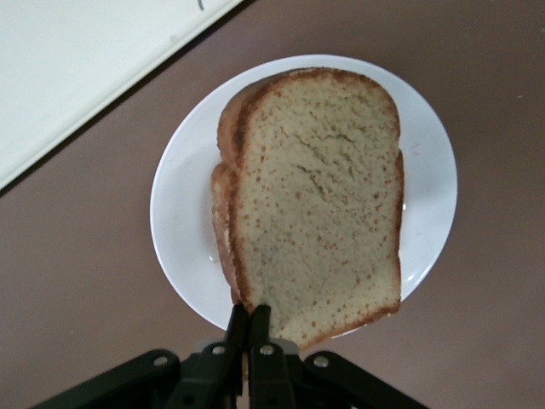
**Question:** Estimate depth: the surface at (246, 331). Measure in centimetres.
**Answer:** 13.9

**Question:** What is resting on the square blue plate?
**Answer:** The plate is round and white; bread rests on it.

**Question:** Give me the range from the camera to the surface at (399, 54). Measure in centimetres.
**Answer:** 23.4

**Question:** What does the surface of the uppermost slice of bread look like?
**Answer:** It is pale and porous, with scattered brown speckles and a few small cracks.

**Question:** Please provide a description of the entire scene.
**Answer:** Sliced bread with a brown crust lies on a plate, which sits on a plain brown surface. The black jaws of a gripper extend from the bottom edge of the view toward the bread. Part of a flat, whitish object is visible in the upper left corner.

